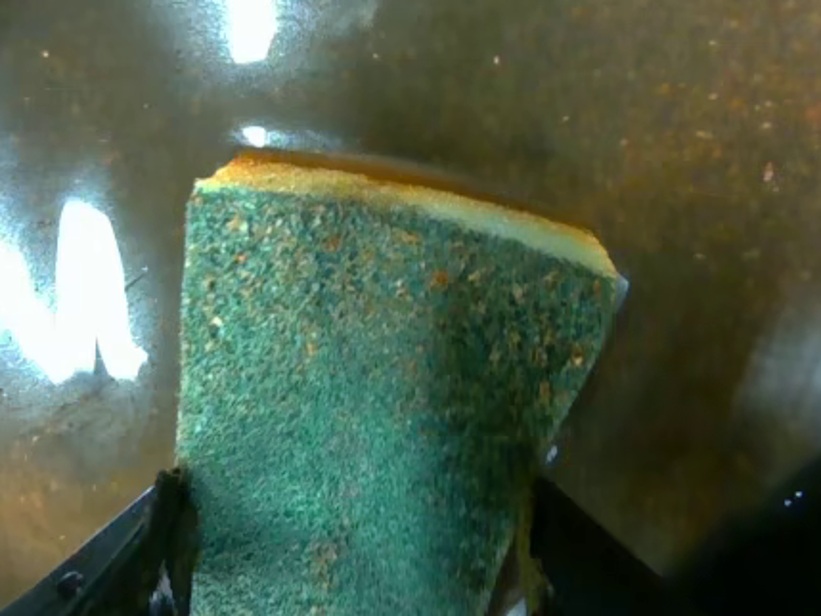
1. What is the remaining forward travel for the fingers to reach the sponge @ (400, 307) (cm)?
0.6 centimeters
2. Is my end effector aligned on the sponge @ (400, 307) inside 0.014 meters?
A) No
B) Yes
A
